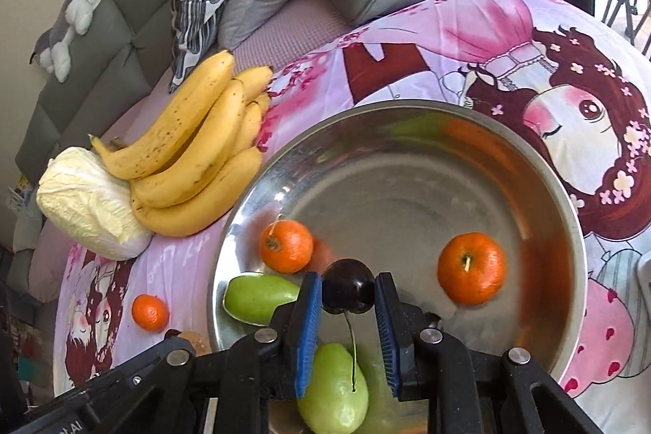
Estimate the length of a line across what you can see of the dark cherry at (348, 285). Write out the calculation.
True span: about 2.4 cm
Opposite edges: (348, 258), (348, 312)
Span in pixels = 312 - 258 = 54 px
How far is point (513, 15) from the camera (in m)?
0.217
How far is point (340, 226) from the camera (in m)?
0.202
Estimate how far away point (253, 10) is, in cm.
40.8
